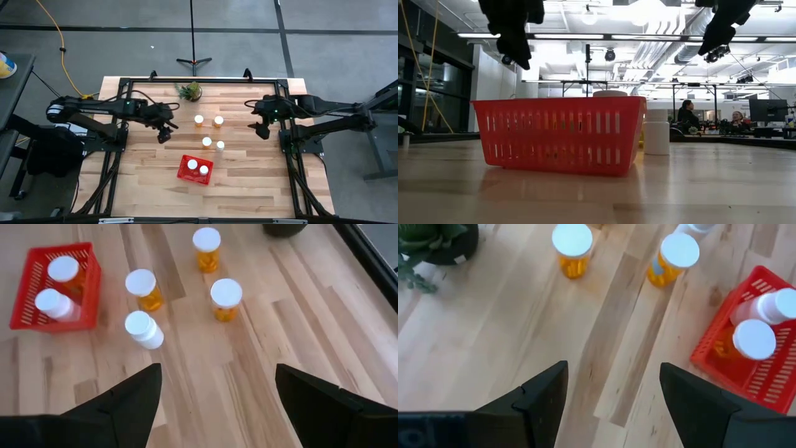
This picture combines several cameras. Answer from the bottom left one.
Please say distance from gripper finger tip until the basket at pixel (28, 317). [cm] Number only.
36.5

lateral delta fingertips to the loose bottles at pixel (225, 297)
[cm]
right by 2.1

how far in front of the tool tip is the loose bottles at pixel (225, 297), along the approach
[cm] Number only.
18.8

